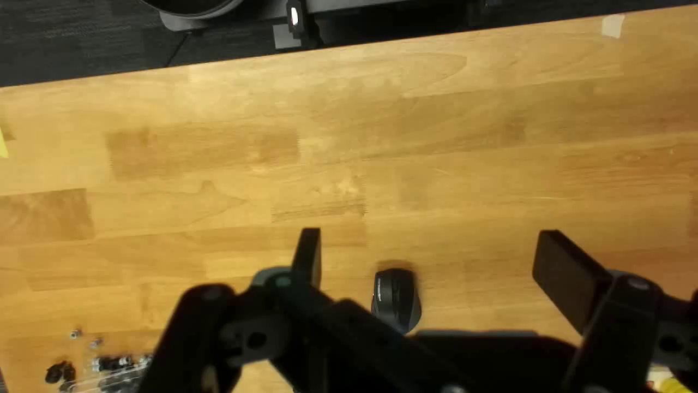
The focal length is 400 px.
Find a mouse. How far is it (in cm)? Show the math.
Pixel: (396, 306)
Endpoints: (372, 301), (419, 301)
Size in the image = 419 - 372 = 47 px
Actual size ≈ 6.6 cm
Depth = focal length · actual size / size in the image = 400 · 6.6 / 47 = 56.2 cm
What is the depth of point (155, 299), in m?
0.61
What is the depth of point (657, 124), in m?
0.51
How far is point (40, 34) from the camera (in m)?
1.49
